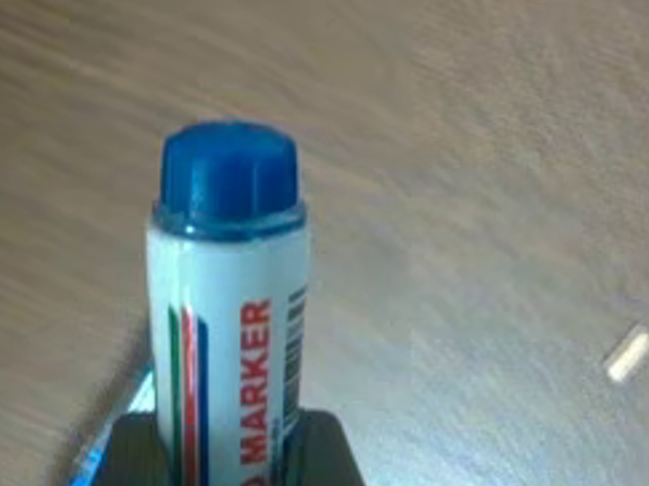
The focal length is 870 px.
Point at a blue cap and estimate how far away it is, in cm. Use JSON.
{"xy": [231, 161], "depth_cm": 7.6}
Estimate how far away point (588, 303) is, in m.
0.261
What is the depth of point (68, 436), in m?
0.270
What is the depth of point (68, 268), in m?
0.265
